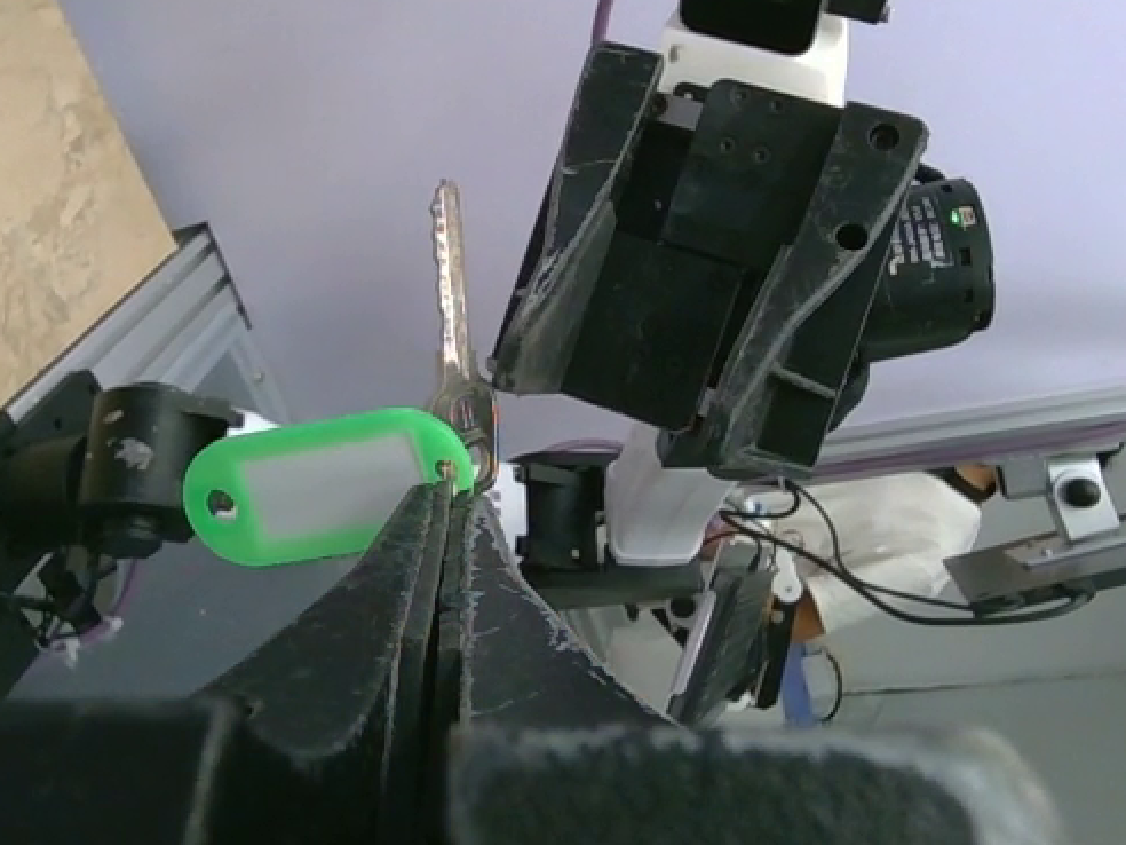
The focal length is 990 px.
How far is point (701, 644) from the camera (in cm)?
73.1
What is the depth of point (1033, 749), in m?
2.851
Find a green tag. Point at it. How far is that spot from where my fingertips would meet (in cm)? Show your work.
Where the fingertips would meet: at (449, 502), depth: about 14.8 cm
Green tag: at (296, 491), depth: about 15.4 cm
Ahead = object depth - fingertip depth = 15.4 - 14.8 = 0.6 cm
Right of the fingertips: about -2.4 cm
Down from the fingertips: about -0.1 cm
Straight-line distance = sqrt(ahead^2 + right^2 + down^2) = sqrt(0.6^2 + (-2.4)^2 + (-0.1)^2) = 2.5 cm
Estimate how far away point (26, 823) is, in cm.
3.1
